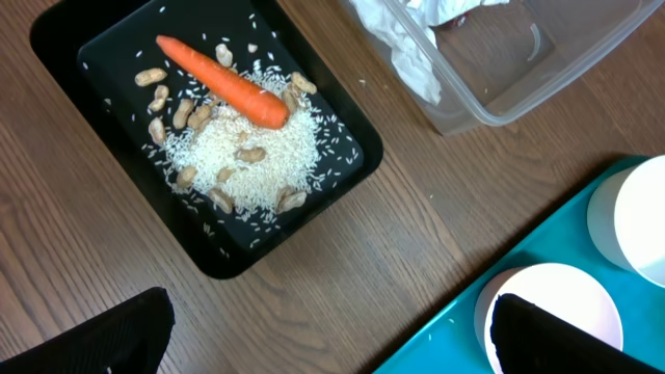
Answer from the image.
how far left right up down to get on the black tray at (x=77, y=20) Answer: left 225 mm, up 75 mm
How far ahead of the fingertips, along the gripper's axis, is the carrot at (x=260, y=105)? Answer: 218 mm
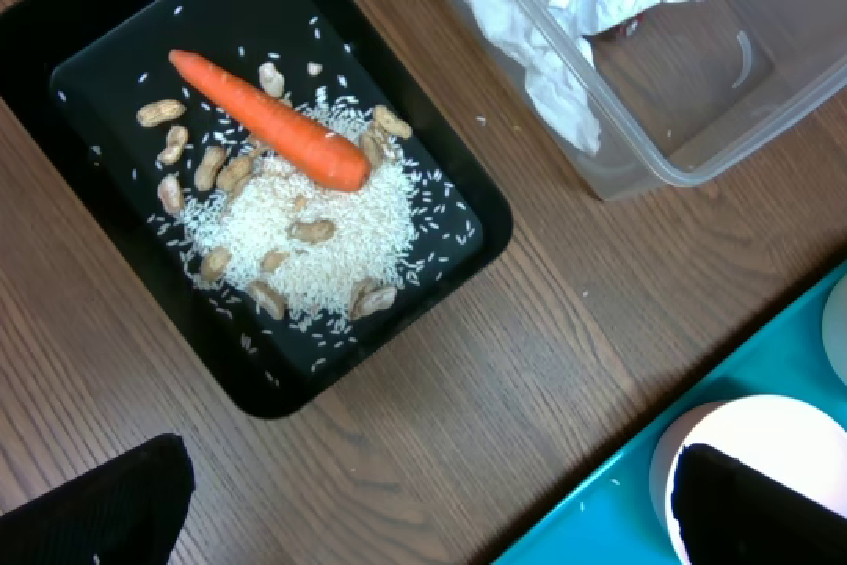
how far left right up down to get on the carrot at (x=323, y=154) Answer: left 62 mm, up 11 mm
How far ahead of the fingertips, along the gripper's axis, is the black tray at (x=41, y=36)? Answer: 257 mm
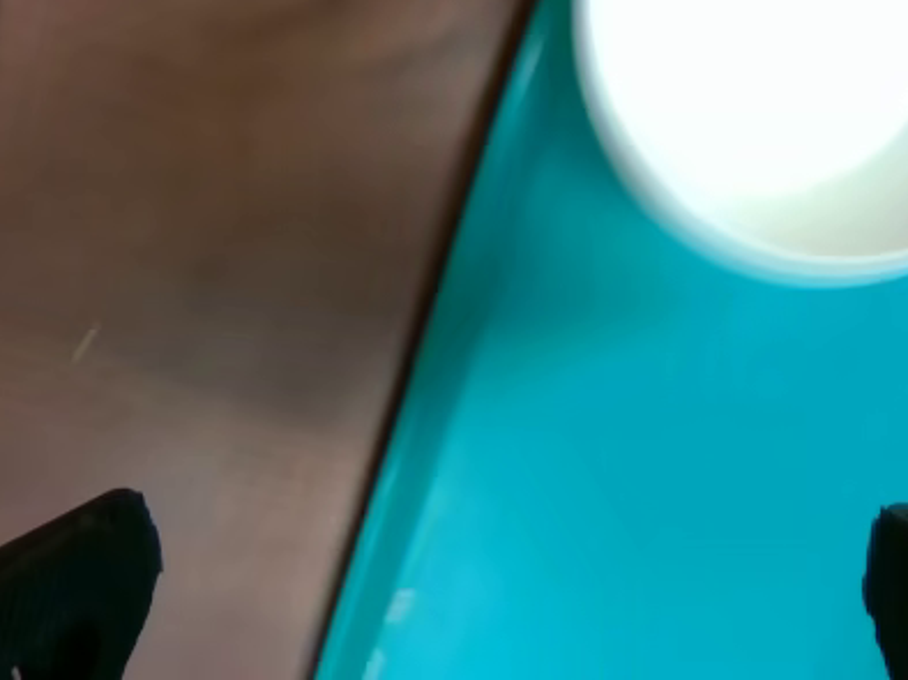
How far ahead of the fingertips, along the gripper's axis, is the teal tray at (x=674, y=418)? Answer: 111 mm
